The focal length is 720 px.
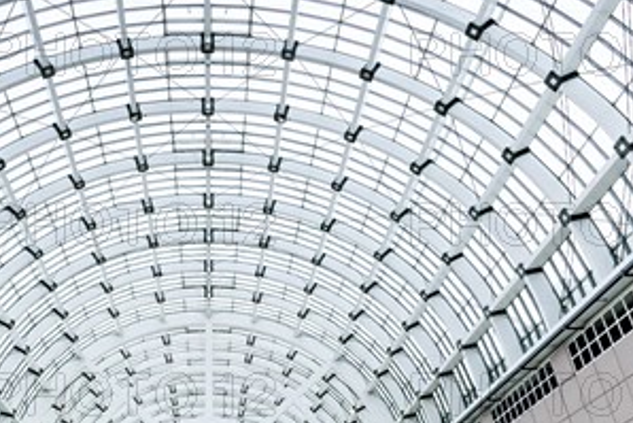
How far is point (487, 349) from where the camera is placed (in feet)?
104

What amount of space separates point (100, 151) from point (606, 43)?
19.5 m

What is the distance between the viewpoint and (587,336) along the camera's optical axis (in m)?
22.3

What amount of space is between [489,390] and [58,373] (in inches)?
1007

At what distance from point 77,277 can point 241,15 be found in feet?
60.3

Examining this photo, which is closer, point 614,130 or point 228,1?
point 614,130

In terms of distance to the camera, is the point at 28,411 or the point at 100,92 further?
the point at 28,411

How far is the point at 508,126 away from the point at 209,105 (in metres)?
10.8

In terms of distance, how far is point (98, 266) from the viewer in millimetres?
37062

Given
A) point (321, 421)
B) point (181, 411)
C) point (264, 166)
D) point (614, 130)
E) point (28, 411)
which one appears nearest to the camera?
point (614, 130)

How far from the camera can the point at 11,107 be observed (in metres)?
25.3

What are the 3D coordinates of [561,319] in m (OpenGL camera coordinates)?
(7.02, -3.24, -22.27)

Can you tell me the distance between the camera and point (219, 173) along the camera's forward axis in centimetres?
3487

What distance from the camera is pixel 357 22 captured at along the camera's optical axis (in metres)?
25.0

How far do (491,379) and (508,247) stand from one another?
6.81 meters

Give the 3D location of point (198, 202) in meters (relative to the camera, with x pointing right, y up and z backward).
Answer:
(-5.72, 0.41, -34.21)

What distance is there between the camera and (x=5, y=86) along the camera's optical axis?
22501 mm

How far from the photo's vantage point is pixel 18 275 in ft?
108

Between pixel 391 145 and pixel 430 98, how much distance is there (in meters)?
3.28

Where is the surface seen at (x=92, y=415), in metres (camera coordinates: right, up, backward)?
(-16.66, -15.18, -50.45)

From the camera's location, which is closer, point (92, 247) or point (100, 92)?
point (100, 92)

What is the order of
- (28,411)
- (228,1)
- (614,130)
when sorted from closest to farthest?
1. (614,130)
2. (228,1)
3. (28,411)

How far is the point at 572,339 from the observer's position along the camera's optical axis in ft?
75.3
